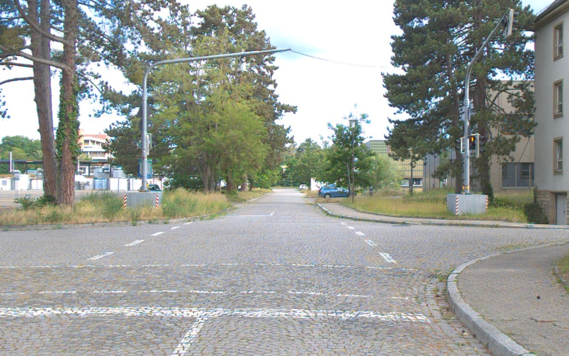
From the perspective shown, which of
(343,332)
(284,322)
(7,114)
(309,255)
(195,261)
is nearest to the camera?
(343,332)

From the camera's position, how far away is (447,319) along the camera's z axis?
25.9 ft

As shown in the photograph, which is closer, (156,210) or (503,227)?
(503,227)

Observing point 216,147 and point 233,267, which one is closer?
point 233,267

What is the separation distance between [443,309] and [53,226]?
17.8 meters

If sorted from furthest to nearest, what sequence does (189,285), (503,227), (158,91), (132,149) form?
(132,149)
(158,91)
(503,227)
(189,285)

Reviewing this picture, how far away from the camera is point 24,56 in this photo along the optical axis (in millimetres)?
25772

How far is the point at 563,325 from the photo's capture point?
672cm

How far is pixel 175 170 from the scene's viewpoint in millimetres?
62232

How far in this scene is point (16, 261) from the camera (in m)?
13.4

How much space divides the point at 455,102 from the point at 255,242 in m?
33.5

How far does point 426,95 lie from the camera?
42.8 metres

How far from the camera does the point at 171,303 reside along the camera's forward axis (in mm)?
8493

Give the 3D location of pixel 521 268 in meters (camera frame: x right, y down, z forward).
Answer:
(4.17, 1.53, 11.39)

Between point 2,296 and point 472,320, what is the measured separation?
640cm

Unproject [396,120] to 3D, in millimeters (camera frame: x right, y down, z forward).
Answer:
(7818, -3834, 45554)

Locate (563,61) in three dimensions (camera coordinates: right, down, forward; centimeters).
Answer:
(1744, -691, 4033)

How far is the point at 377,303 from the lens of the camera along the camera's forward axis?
881cm

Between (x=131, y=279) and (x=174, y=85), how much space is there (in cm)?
5224

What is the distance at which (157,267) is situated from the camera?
12.0m

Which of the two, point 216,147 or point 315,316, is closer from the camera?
point 315,316

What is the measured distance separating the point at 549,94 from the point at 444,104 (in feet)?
24.6

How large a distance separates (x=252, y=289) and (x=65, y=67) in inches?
819
